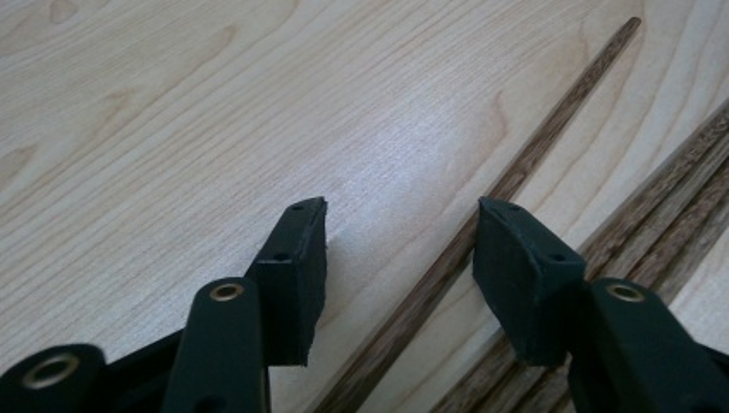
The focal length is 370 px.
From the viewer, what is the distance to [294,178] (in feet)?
0.398

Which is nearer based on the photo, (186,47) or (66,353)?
(66,353)

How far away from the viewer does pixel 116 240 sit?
0.370 ft

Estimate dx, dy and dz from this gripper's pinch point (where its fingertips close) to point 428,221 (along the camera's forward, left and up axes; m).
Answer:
(0.001, -0.010, 0.003)

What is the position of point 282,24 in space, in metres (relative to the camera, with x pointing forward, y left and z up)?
(0.150, 0.033, 0.074)

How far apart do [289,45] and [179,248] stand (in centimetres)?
8.7

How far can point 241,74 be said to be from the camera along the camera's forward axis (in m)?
0.140

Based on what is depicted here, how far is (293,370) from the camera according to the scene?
0.097m

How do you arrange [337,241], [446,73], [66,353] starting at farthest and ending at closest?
1. [446,73]
2. [337,241]
3. [66,353]

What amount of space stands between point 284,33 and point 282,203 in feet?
0.247

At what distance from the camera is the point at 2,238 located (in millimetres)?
113

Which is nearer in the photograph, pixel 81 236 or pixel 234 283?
pixel 234 283

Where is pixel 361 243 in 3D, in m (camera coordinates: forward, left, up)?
(0.112, 0.001, -0.011)

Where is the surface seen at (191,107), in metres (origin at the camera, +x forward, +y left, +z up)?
(0.133, 0.062, 0.036)

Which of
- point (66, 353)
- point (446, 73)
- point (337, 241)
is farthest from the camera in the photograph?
point (446, 73)

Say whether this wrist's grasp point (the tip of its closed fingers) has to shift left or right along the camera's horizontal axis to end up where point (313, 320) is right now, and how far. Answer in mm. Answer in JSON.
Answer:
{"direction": "left", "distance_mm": 21}

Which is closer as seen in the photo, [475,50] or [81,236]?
[81,236]

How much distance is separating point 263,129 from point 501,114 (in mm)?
83

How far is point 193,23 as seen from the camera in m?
0.151

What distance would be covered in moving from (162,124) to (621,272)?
5.98 inches

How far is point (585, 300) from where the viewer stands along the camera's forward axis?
0.219 feet

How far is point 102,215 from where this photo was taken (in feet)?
0.381

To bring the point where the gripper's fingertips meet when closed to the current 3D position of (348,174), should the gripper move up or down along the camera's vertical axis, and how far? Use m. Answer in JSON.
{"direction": "up", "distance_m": 0.018}

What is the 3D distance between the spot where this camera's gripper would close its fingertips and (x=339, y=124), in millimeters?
44

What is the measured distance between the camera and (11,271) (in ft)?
0.357

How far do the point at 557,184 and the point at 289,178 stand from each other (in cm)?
8.6

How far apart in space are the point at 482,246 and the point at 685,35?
138mm
